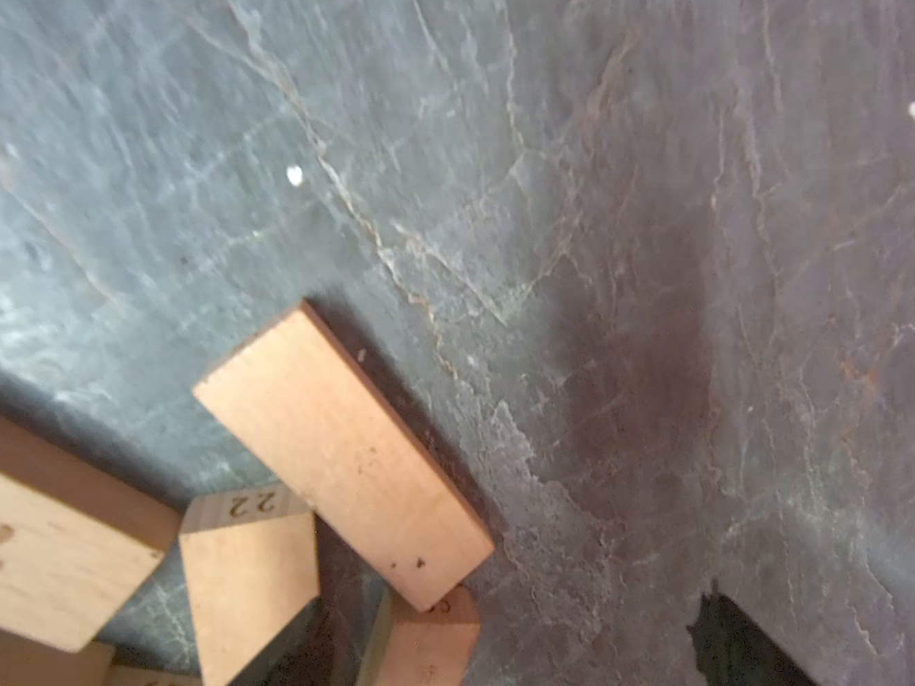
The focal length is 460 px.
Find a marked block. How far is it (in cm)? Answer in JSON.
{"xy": [287, 394], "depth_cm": 9.3}
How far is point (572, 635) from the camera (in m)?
0.164
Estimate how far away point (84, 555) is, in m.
0.087
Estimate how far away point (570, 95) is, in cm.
11.5
